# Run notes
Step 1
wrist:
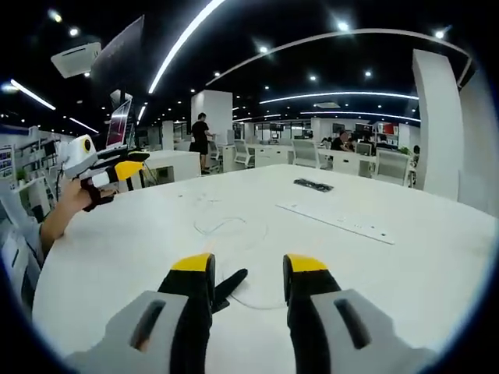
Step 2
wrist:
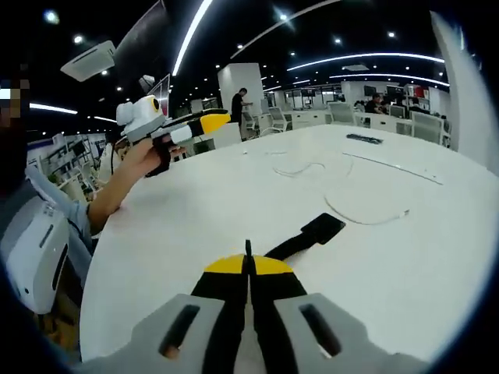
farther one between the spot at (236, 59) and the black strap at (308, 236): The spot at (236, 59).
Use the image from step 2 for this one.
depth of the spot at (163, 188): 15 inches.
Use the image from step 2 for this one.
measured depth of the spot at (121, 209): 12 inches.
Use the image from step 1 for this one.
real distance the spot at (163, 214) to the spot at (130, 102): 26 inches.
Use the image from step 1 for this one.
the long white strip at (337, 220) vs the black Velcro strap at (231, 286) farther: The long white strip.
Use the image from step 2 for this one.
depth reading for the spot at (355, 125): 72 inches.
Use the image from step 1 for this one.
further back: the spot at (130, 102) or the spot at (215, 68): The spot at (215, 68).
